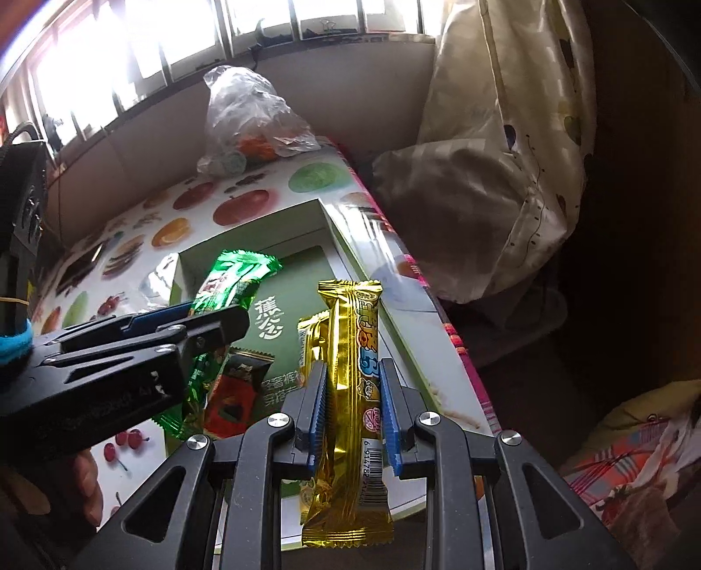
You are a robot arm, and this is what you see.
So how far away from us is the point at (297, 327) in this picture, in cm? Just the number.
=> 19.1
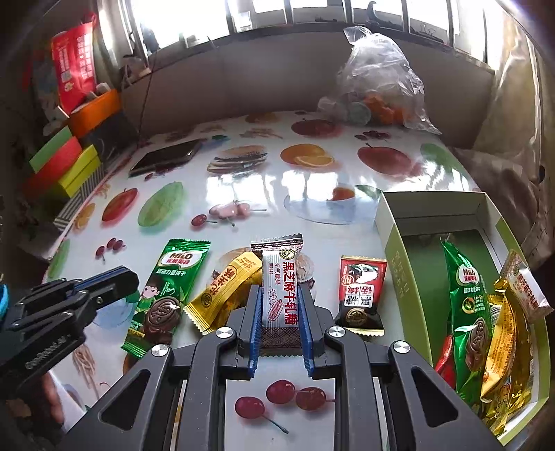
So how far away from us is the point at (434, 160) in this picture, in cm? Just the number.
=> 25.5
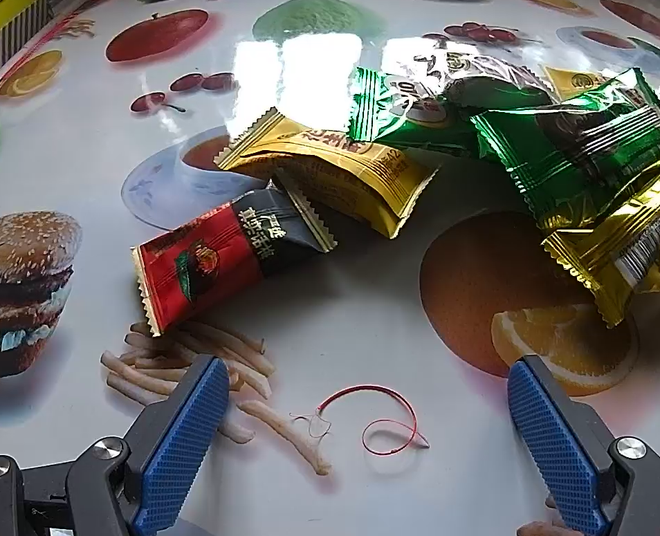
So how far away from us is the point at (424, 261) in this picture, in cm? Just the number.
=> 14.2
